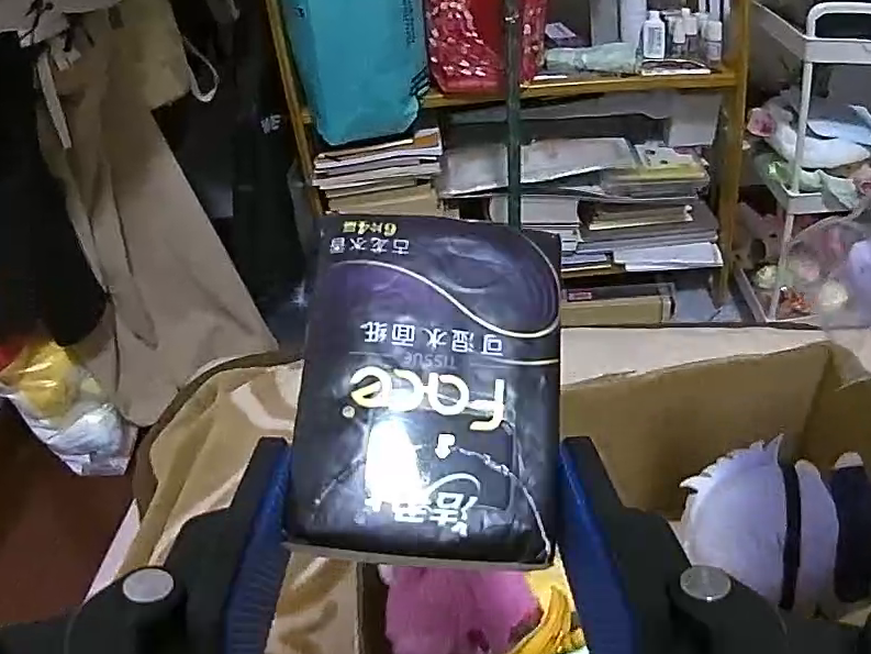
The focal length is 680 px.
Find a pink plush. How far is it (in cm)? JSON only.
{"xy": [449, 619], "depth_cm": 20.4}
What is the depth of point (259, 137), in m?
1.057
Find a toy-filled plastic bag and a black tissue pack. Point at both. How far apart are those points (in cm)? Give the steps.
Toy-filled plastic bag: at (59, 400), depth ≈ 93.1 cm
Black tissue pack: at (425, 420), depth ≈ 11.1 cm
Offset in the image plane ≈ 58.9 cm
Depth offset = 93.1 − 11.1 = 82.0 cm
Distance = √(offset in the image plane² + depth offset²) = √(58.9² + 82.0²) = 101.0 cm
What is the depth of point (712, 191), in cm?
108.6
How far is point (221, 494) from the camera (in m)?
0.435
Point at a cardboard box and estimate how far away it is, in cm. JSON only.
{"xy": [663, 425], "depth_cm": 31.2}
